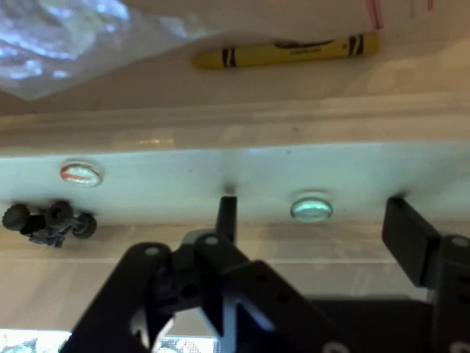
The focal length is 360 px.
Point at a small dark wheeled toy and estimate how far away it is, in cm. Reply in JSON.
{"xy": [50, 223], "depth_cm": 17.3}
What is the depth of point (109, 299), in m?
0.091
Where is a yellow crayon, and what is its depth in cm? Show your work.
Position in the image: (286, 53)
Edges: (191, 62), (380, 43)
Apparent span = sqrt((380 - 191)**2 + (62 - 43)**2) = 190 px
Physical span ~ 9.1 cm
Depth = focal length * physical span / apparent span = 360 * 9.1 / 190 = 17.2 cm
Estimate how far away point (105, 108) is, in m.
0.189
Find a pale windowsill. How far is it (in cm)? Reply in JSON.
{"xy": [163, 174], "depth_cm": 14.4}
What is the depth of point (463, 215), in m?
0.172
